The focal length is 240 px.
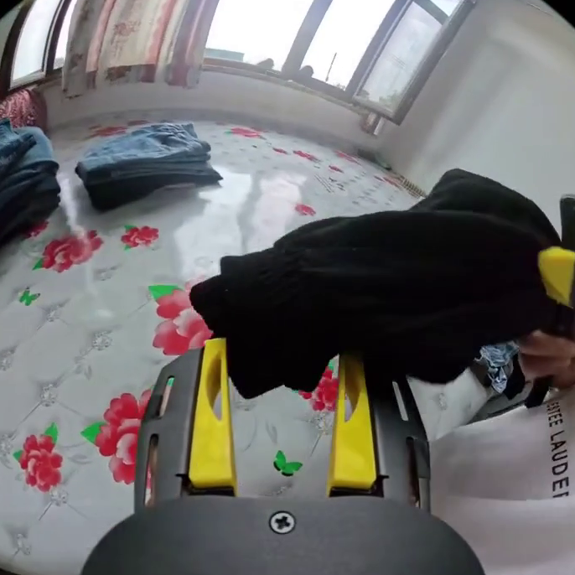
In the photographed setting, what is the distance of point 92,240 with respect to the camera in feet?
1.374

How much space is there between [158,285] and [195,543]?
0.427m

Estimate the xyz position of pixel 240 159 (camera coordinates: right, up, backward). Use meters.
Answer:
(-0.193, 0.543, -0.924)

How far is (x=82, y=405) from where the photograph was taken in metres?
0.221

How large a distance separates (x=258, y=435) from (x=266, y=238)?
44.2 cm

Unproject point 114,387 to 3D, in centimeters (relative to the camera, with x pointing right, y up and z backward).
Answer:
(-24.6, -12.7, -25.5)

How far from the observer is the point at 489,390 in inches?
19.09

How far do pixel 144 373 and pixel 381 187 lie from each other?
1.521 m

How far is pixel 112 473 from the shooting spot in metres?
0.179

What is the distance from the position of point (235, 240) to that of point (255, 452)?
0.439 m

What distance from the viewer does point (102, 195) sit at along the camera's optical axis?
46.9 centimetres

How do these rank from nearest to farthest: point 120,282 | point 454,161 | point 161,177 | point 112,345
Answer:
point 112,345 → point 120,282 → point 161,177 → point 454,161

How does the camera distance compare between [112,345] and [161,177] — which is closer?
[112,345]

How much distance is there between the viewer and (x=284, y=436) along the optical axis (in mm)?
278

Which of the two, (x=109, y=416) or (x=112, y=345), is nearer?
(x=109, y=416)

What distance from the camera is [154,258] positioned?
1.419 feet

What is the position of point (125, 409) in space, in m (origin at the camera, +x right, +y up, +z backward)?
(-0.222, -0.151, -0.241)

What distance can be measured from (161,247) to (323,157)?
1.270 meters

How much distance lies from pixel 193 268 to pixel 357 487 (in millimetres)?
455

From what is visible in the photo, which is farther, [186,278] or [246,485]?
[186,278]

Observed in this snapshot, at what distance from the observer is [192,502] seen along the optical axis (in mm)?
38

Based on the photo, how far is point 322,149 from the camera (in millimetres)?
1532

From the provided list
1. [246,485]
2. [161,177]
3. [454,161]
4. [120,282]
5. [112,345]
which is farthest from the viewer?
[454,161]
